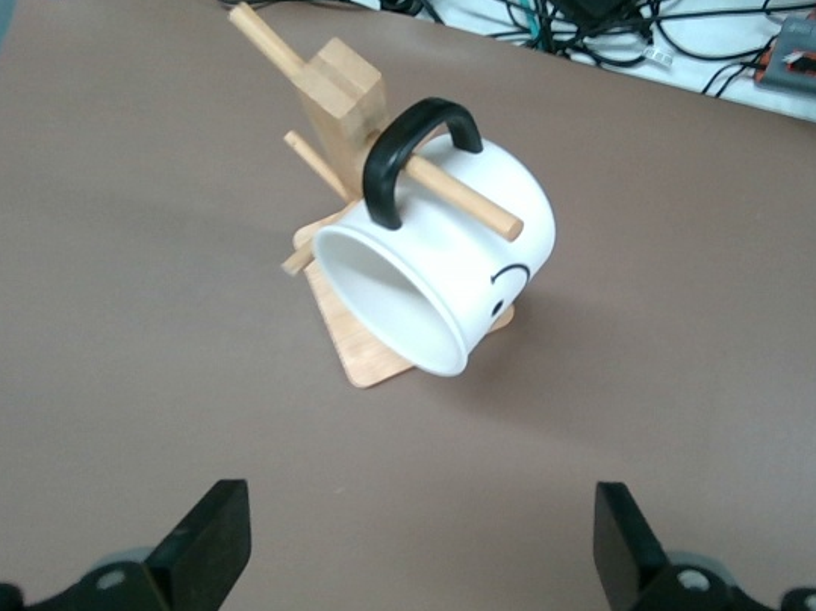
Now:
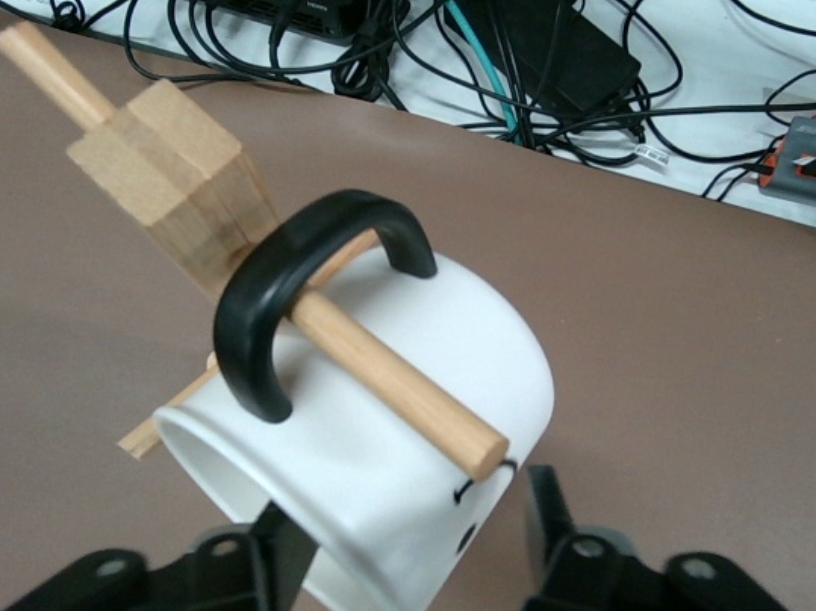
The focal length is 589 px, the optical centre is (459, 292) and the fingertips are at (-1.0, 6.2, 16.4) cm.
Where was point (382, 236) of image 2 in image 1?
[450, 126]
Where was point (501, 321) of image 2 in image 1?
[520, 179]
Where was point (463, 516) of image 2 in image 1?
[496, 292]
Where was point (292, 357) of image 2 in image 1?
[401, 196]
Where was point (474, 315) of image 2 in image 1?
[504, 174]
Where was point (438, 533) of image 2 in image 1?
[482, 295]
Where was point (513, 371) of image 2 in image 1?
[529, 208]
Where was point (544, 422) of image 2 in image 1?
[548, 249]
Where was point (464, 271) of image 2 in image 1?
[499, 150]
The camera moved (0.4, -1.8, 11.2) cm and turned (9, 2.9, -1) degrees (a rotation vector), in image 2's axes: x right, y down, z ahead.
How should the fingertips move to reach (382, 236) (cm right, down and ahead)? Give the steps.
Match in image 1: (450, 126)
Lens distortion: small
Corrected for the turn = (450, 126) rotated by (-9, -2.9, 1) degrees = (423, 222)
Parallax in x = 423 - 382 = 41 px
Pixels from centre = 423 - 459 = -36 px
Depth = (focal length · move right - pixels from centre · move ahead) / parallax = (589 · 0.4 - (-36) · 11.2) / 41 = (235.6 - (-403.2)) / 41 = 638.8 / 41 = 15.6 cm
Right of the camera = (x - centre x) · depth / focal length = (382 - 459) · 15.6 / 589 = -2.0 cm
Down from the camera = (y - centre y) · depth / focal length = (236 - 292) · 15.6 / 589 = -1.5 cm
From the fingertips = (right, down, depth) - fingertips = (-2.0, -1.5, 15.6) - (-1.0, 6.2, 16.4) = (-1.0, -7.7, -0.8) cm
Between the fingers? no
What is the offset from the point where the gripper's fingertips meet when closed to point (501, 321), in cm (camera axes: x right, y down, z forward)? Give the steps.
Match in image 1: (520, 179)
Lens distortion: small
Corrected for the turn = (520, 179) rotated by (-9, -2.9, 1) degrees = (490, 274)
Parallax in y = 274 - 321 = -47 px
Pixels from centre = 274 - 292 = -18 px
Depth = (focal length · move down - pixels from centre · move ahead) / parallax = (589 · (-1.8) - (-18) · 11.2) / (-47) = (-1060.2 - (-201.6)) / (-47) = -858.6 / (-47) = 18.3 cm
Right of the camera = (x - centre x) · depth / focal length = (501 - 459) · 18.3 / 589 = 1.3 cm
Down from the camera = (y - centre y) · depth / focal length = (321 - 292) · 18.3 / 589 = 0.9 cm
From the fingertips = (right, down, depth) - fingertips = (1.3, 0.9, 18.3) - (-1.0, 6.2, 16.4) = (2.3, -5.3, 1.9) cm
Between the fingers? no
